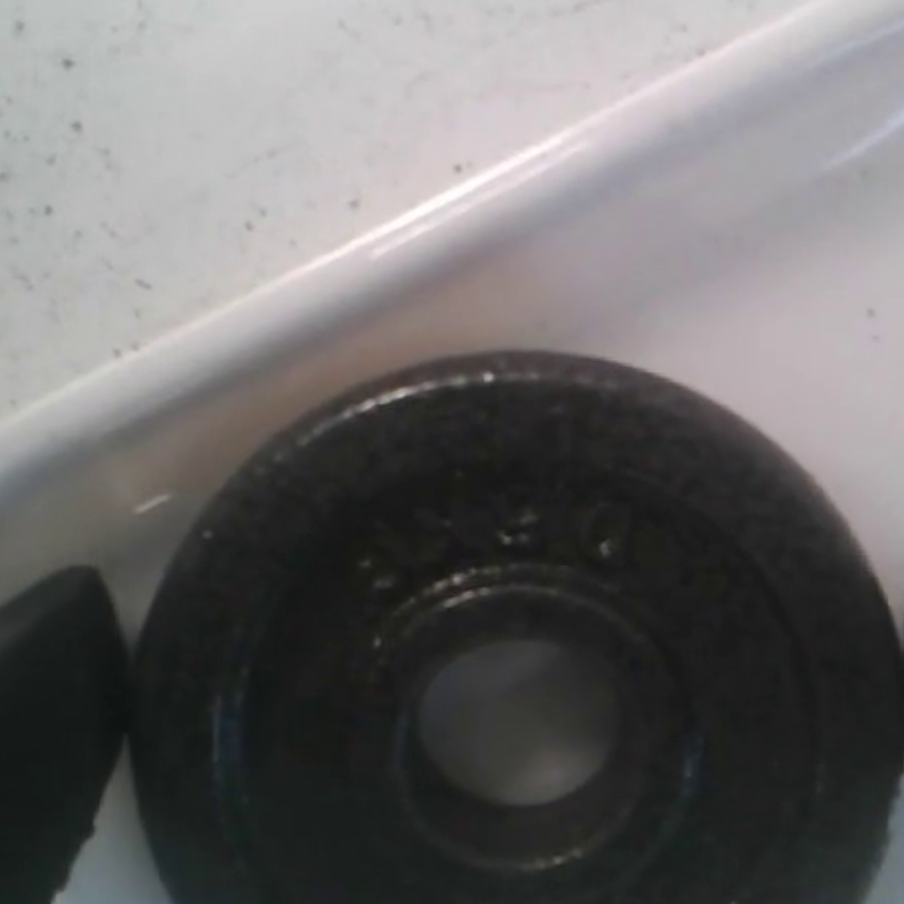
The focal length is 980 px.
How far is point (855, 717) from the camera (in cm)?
10.2
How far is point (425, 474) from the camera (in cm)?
10.0
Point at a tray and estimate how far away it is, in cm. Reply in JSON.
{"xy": [861, 227], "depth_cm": 12.3}
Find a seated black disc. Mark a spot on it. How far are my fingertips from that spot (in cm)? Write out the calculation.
Where the fingertips would meet: at (499, 692), depth ≈ 12.0 cm
Seated black disc: at (574, 502), depth ≈ 10.1 cm
Ahead = object depth - fingertip depth = 10.1 - 12.0 = -1.9 cm
Right of the fingertips ≈ 0.8 cm
Down from the fingertips ≈ -2.5 cm
Total distance = sqrt(ahead^2 + right^2 + down^2) = sqrt((-1.9)^2 + 0.8^2 + (-2.5)^2) = 3.2 cm
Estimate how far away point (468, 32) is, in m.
0.117
